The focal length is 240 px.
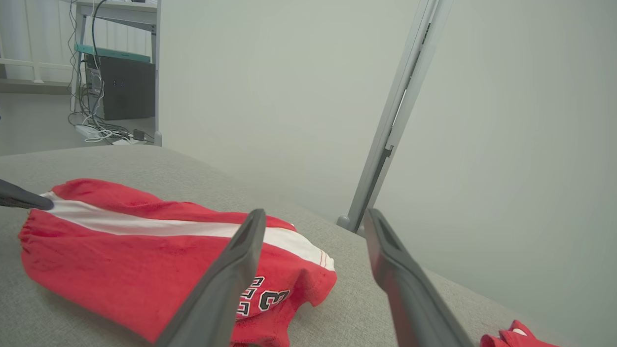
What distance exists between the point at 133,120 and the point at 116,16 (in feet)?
2.506

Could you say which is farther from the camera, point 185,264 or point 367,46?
point 367,46

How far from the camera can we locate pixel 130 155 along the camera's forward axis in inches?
21.33

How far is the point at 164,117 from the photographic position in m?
1.125

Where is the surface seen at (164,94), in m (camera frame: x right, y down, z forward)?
(-0.636, -0.347, 1.092)

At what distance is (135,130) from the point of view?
4.961 feet

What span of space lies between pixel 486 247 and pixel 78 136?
7.078 feet

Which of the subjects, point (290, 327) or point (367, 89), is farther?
point (367, 89)

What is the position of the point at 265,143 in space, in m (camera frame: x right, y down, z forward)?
(-0.159, -0.109, 0.898)

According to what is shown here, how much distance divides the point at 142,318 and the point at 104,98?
207.2 cm

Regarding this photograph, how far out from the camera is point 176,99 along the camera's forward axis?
1.065 metres

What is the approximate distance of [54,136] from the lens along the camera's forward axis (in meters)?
1.433

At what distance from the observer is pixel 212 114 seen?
986mm

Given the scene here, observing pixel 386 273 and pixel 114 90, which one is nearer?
pixel 386 273

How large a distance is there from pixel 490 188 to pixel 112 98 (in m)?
2.222

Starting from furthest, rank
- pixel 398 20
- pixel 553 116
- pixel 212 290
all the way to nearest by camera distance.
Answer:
pixel 398 20 → pixel 553 116 → pixel 212 290

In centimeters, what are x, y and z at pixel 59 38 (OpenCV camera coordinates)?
(-214.2, -117.0, 207.0)

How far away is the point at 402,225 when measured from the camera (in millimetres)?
707

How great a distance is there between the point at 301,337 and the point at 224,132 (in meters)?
0.888

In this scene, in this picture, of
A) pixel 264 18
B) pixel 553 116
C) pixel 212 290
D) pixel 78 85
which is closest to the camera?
pixel 212 290

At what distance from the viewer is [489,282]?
61.4 cm

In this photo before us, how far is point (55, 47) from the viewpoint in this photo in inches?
81.18

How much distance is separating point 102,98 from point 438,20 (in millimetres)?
2024
